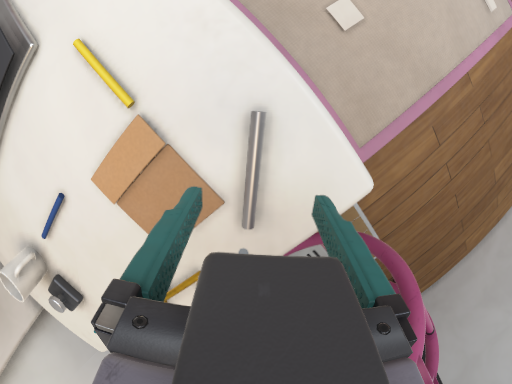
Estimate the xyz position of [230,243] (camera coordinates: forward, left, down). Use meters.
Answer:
(0.313, 0.035, 0.070)

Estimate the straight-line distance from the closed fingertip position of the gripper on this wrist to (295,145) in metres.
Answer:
0.118

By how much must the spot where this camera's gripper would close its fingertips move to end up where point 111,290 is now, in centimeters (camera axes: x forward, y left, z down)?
(-10.3, 5.2, 2.7)

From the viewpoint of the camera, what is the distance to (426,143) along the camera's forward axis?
0.994 meters

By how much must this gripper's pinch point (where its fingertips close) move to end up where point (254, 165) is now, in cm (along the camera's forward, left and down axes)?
(8.5, 0.3, -3.6)

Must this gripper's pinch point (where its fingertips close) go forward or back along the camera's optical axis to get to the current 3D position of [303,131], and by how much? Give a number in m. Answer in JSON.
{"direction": "forward", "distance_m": 0.086}

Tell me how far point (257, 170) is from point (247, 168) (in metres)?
0.011

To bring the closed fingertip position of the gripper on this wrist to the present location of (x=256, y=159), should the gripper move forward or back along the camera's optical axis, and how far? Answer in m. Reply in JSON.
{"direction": "forward", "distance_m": 0.083}

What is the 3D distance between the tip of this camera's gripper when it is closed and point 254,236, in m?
0.149

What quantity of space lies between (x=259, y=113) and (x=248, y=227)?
13.5cm

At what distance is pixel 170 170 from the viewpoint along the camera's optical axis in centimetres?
26.6

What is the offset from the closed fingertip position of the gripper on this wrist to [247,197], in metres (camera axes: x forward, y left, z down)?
(0.101, 0.011, -0.001)

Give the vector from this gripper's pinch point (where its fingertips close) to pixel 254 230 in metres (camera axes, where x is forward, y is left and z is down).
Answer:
(0.136, 0.004, 0.044)

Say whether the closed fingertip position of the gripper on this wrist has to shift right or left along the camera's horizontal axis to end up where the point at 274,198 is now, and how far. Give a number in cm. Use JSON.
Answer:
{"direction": "right", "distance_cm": 2.1}

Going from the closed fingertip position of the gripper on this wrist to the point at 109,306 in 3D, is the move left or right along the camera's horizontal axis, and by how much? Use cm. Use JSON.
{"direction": "left", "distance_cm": 5.0}

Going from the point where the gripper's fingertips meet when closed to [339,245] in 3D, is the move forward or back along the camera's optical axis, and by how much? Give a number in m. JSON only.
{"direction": "back", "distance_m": 0.056}

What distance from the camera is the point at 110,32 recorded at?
20.0cm

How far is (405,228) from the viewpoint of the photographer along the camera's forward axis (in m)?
1.196

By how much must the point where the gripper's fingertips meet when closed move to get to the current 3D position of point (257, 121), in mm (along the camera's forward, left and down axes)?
(66, 0, -80)
